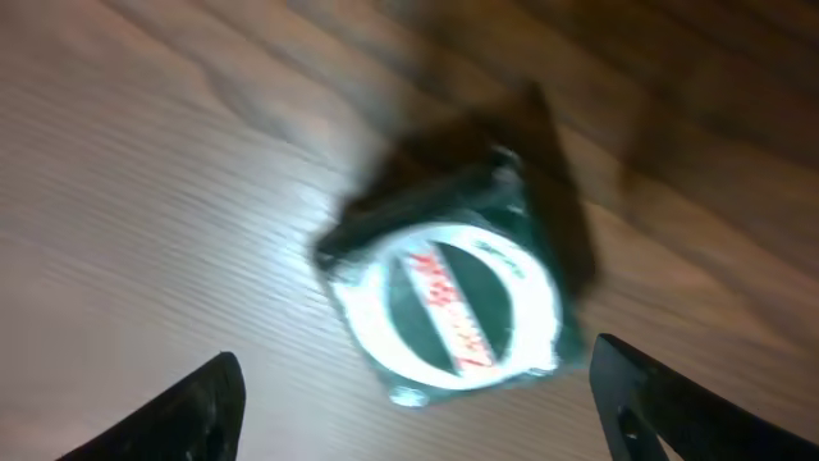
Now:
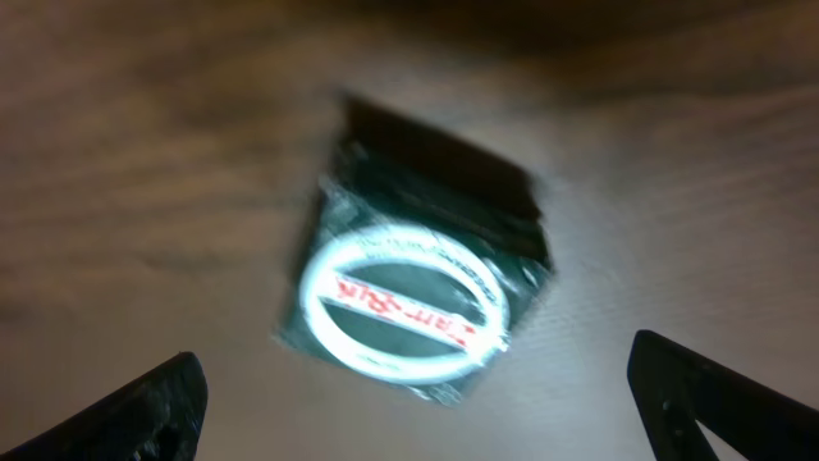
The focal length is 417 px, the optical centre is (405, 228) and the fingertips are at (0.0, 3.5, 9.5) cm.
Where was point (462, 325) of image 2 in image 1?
[482, 357]
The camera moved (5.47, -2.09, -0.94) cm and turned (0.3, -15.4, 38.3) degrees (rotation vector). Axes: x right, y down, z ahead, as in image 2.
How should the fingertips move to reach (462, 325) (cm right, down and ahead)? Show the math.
Same point in image 1: (482, 357)
Lens distortion: small
With the camera's turn undone = (482, 357) rotated by (-0.3, 15.4, -38.3) degrees = (674, 251)
Disparity in x = 674 − 462 = 212 px
Pixels from centre = 674 − 405 = 269 px
Depth = (focal length × move right − pixels from centre × move ahead) ÷ disparity = (417 × 5.47 − 269 × (-0.94)) ÷ 212 = (2280.99 − (-252.86)) ÷ 212 = 2533.85 ÷ 212 = 12.0 cm
Right of the camera = (x − centre x) × depth ÷ focal length = (462 − 405) × 12.0 ÷ 417 = 1.6 cm
Down from the camera = (y − centre y) × depth ÷ focal length = (325 − 228) × 12.0 ÷ 417 = 2.8 cm
From the fingertips = (right, down, depth) − fingertips = (1.6, 2.8, 12.0) − (0.0, 3.5, 9.5) = (1.6, -0.7, 2.5) cm
Would the fingertips close on that exact spot? no
